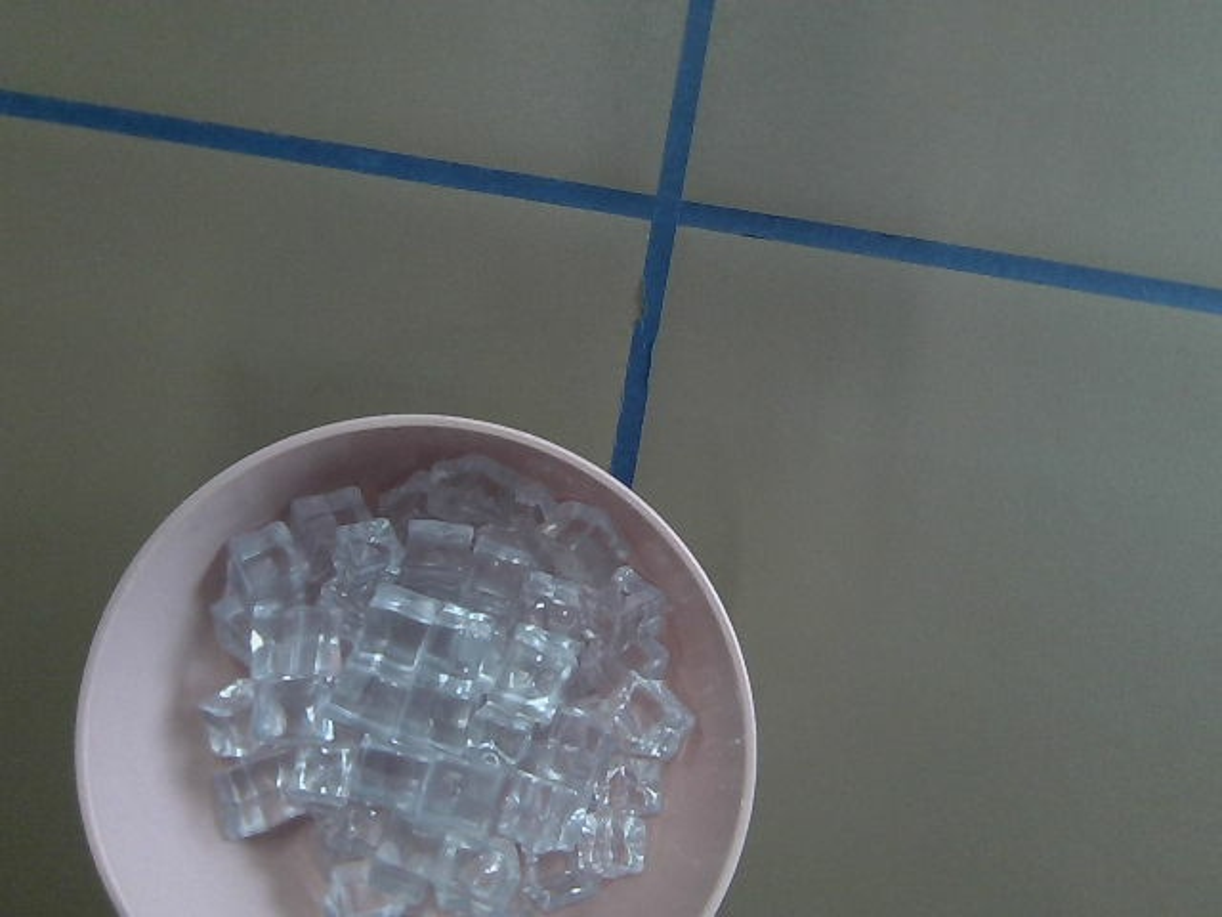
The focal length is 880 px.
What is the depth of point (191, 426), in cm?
35.6
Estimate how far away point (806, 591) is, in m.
0.358
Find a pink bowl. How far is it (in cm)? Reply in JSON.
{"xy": [163, 858], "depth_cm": 28.1}
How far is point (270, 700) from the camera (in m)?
0.295
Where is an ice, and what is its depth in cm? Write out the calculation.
Pixel: (226, 711)
Edges: (225, 687), (230, 758)
Size in pixels = √((230 - 225)² + (758 - 687)²) = 71 px
Real size ≈ 2.4 cm
Depth = focal length × real size / size in pixels = 880 × 2.4 / 71 = 29.7 cm
